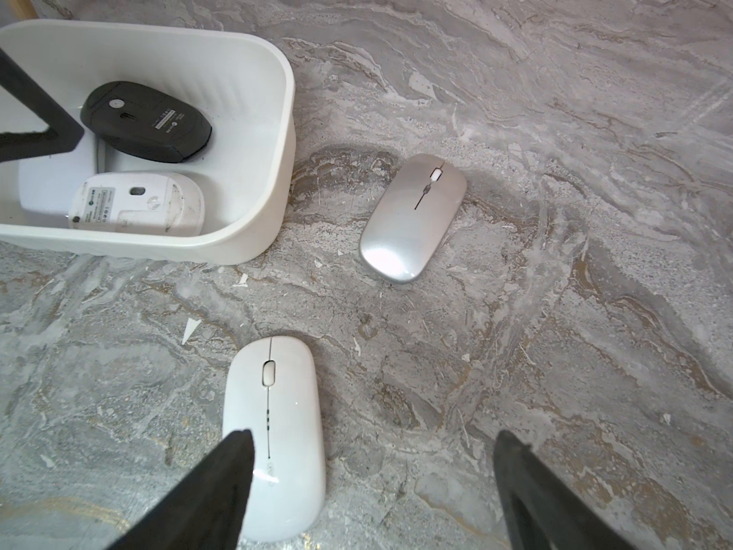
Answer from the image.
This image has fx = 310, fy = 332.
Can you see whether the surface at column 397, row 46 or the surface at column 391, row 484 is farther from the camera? The surface at column 397, row 46.
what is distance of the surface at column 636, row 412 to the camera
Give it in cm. 21.7 cm.
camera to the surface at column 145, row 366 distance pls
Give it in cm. 22.7 cm.
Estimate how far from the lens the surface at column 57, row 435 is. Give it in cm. 21.4 cm.
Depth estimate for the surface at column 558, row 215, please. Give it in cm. 26.4 cm.
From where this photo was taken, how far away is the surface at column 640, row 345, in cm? 23.1 cm.
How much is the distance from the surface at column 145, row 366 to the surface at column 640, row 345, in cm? 37.0 cm.
